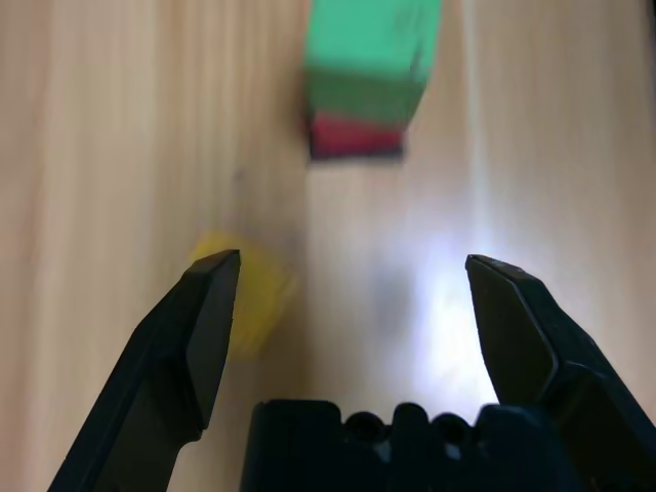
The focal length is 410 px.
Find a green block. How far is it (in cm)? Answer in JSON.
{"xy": [370, 48], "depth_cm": 11.9}
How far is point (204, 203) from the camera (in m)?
0.198
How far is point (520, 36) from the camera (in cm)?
20.0
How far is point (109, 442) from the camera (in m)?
0.062
